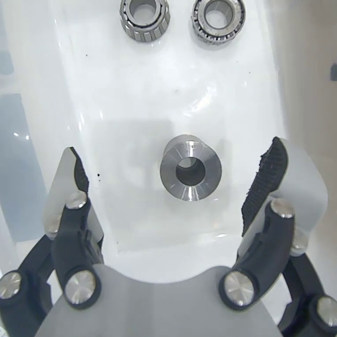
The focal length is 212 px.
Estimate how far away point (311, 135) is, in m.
0.150
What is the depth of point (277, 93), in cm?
16.8
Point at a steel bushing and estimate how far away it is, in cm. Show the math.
Location: (191, 173)
Edges: (164, 150), (214, 189)
Size in pixels = √((214 − 164)² + (189 − 150)²) = 63 px
Actual size ≈ 4.0 cm
Distance = focal length × actual size ÷ size in pixels = 212 × 4.0 ÷ 63 = 13.5 cm
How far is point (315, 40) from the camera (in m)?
0.126
